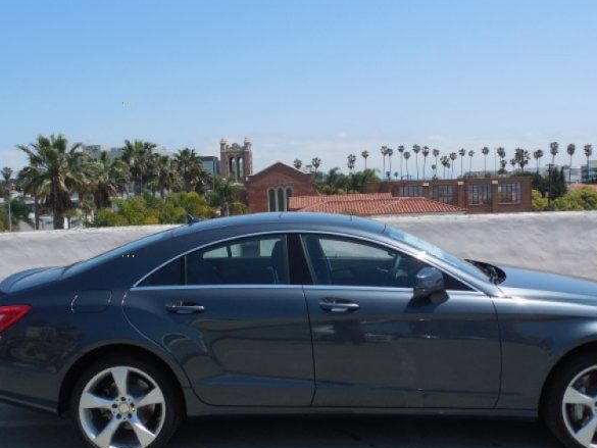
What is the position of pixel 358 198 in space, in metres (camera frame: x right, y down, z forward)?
(5.08, -2.15, 53.03)

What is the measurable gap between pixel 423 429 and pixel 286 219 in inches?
65.7

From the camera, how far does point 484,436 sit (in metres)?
4.09

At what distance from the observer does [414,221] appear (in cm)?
739

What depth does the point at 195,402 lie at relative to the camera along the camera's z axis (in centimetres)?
382

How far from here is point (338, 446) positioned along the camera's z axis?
3.99 m

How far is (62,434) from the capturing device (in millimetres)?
4368

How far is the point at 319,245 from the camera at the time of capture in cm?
394

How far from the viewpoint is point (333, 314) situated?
3730 millimetres

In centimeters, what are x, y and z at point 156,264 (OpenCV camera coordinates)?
(-87, 25, 395)

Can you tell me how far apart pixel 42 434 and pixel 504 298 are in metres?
3.17

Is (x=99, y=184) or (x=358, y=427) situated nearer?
(x=358, y=427)

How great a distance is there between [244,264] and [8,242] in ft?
15.5

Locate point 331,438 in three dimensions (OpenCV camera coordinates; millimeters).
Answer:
(213, 1382, 4118)

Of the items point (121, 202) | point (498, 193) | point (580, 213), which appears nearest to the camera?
point (580, 213)

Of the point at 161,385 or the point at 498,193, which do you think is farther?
the point at 498,193

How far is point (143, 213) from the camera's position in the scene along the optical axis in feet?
155

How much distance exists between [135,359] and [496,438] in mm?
2318

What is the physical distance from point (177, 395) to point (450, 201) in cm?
7083

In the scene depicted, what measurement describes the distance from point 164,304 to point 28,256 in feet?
14.4

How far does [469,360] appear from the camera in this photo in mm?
3675

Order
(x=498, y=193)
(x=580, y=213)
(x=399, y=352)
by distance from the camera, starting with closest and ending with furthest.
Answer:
1. (x=399, y=352)
2. (x=580, y=213)
3. (x=498, y=193)

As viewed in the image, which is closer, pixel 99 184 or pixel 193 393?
pixel 193 393
